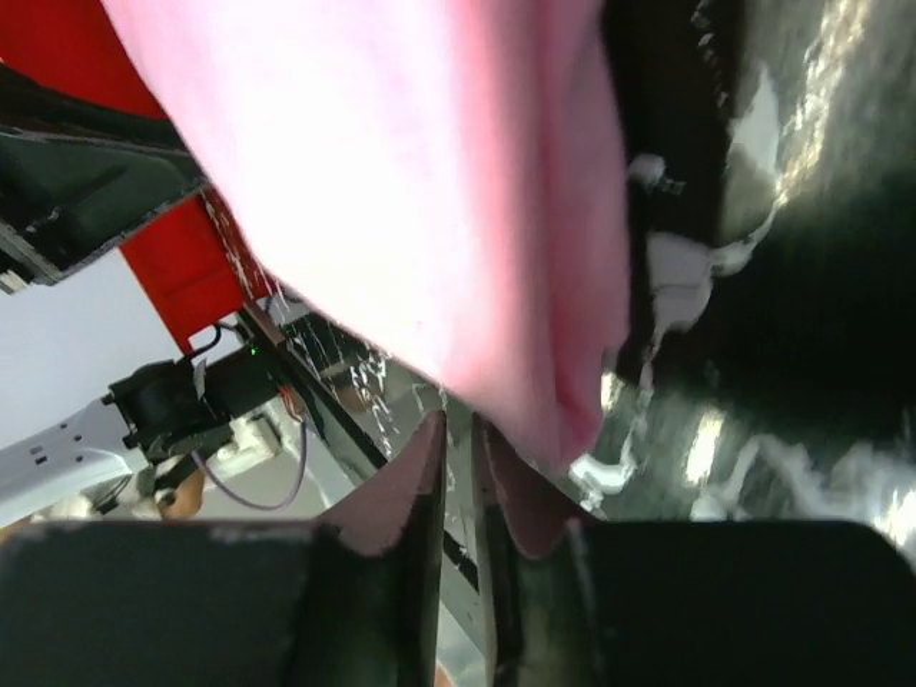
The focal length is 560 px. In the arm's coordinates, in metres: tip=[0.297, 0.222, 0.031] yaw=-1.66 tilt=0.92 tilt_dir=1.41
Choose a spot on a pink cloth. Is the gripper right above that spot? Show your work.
Pink cloth: at (411, 156)
Going straight down, the gripper lands at: (530, 376)
Gap right in the image ≈ -0.004 m
Gap up in the image ≈ 0.075 m
Image right, in the arm's axes = (cos(yaw), sin(yaw)) = (cos(-1.66), sin(-1.66)) = (-0.089, -0.996)
Image up, in the arm's axes = (-sin(yaw), cos(yaw)) = (0.996, -0.089)
Move = gap right * image right + gap up * image up = -0.004 * (-0.089, -0.996) + 0.075 * (0.996, -0.089) = (0.075, -0.003) m
Target = tip + move = (0.297, 0.222) + (0.075, -0.003) = (0.372, 0.219) m
Length of the move = sqrt(0.075^2 + (-0.003)^2) = 0.075 m
Lined up (within 0.02 m)? 0.075 >= 0.02, so no
